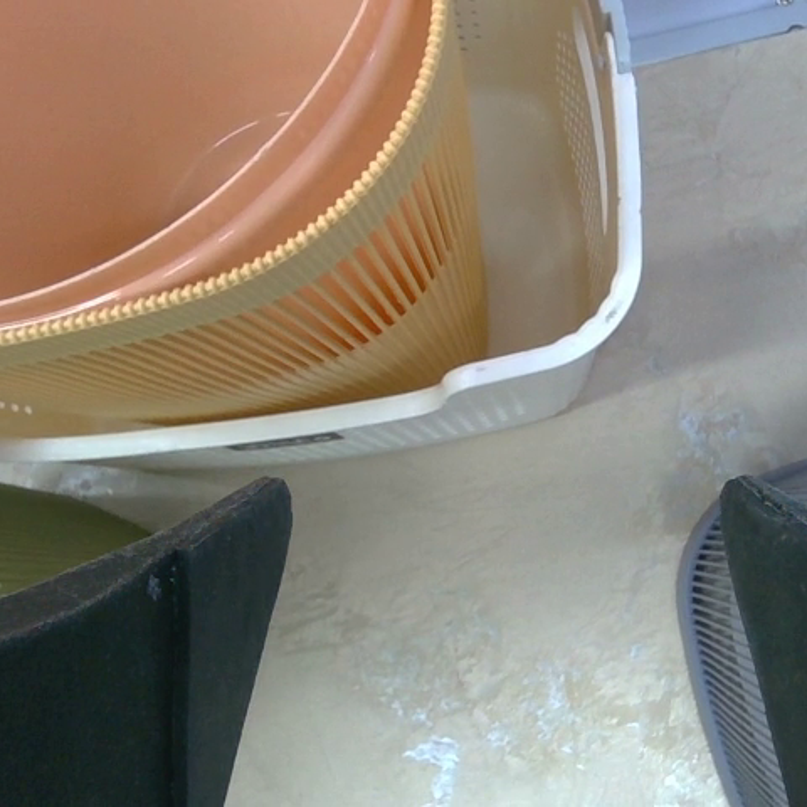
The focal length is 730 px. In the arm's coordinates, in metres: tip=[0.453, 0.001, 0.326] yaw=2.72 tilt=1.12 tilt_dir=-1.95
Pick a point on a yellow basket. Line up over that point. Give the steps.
Yellow basket: at (337, 323)
Going straight down, the gripper lands at: (554, 548)
Gap right in the picture ~ -0.059 m
Gap up in the picture ~ 0.060 m
Picture right, in the arm's axes = (cos(yaw), sin(yaw)) = (cos(2.72), sin(2.72)) = (-0.912, 0.409)
Picture up, in the arm's axes = (-sin(yaw), cos(yaw)) = (-0.409, -0.912)
Move = gap right * picture right + gap up * picture up = -0.059 * (-0.912, 0.409) + 0.060 * (-0.409, -0.912) = (0.029, -0.079) m
New position = tip + move = (0.453, 0.001) + (0.029, -0.079) = (0.482, -0.078) m
Length of the move = sqrt(0.029**2 + (-0.079)**2) = 0.084 m
Lined up before moving (within 0.02 m)? 0.084 >= 0.02, so no
